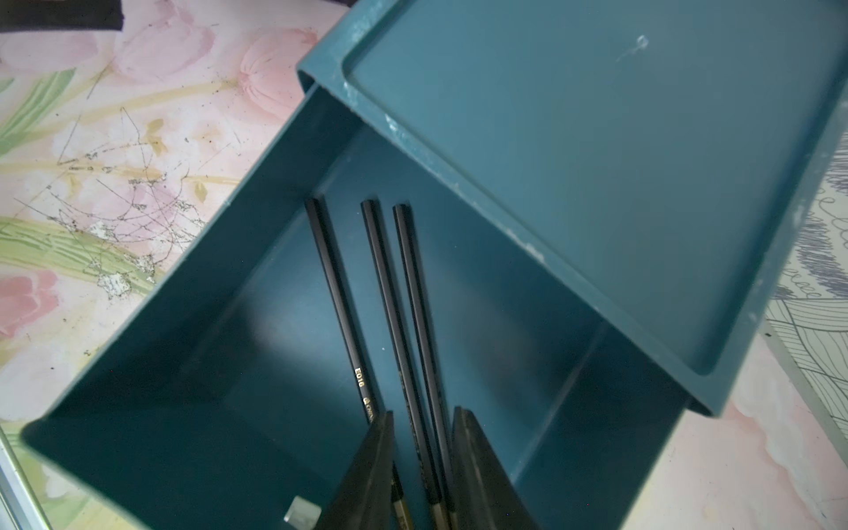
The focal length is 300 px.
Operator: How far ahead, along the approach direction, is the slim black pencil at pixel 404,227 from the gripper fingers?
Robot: about 9.1 cm
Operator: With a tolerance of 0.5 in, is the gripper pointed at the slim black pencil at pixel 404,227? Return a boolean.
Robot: false
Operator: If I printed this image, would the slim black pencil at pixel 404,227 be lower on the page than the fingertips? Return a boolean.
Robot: false
